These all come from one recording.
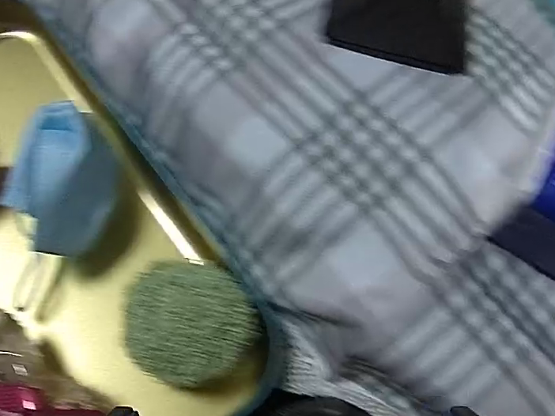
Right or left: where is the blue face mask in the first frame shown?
Left.
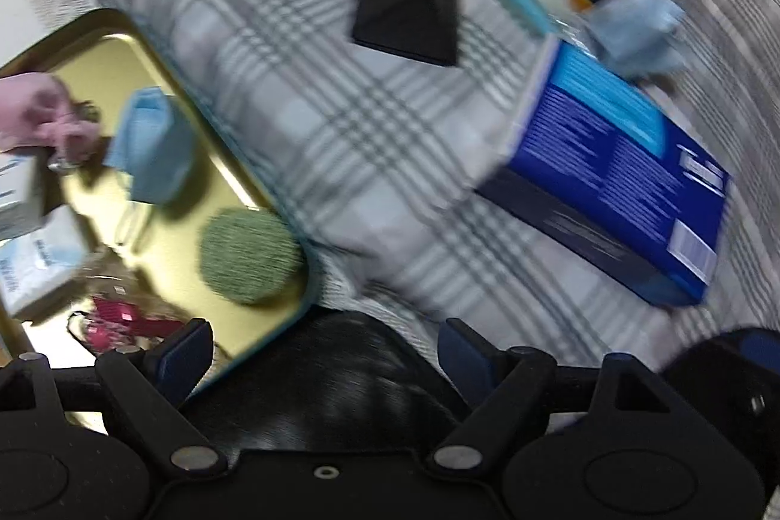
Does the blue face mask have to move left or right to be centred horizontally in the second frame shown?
Right.
